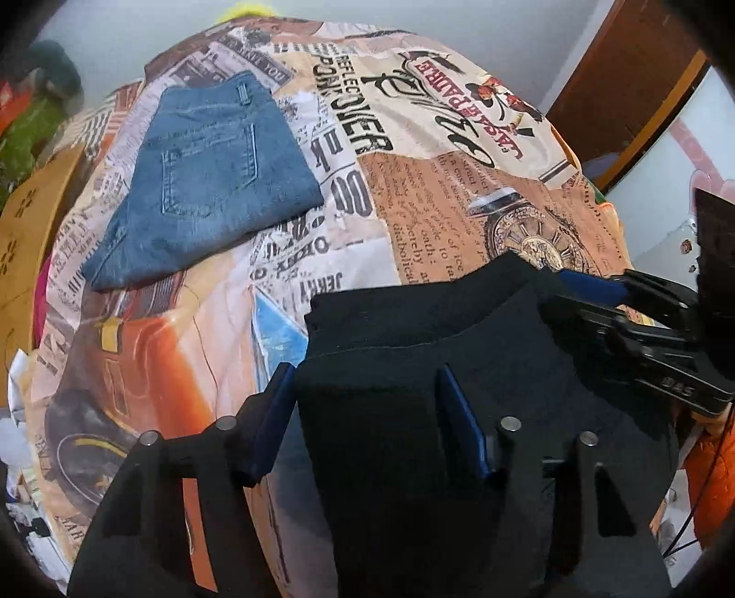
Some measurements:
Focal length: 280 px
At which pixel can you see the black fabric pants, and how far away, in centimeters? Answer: (412,331), 14.3 centimeters
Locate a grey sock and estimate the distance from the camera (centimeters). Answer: I don't see any grey sock in this image.
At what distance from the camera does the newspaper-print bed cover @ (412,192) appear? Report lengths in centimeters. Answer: 24.2 centimeters
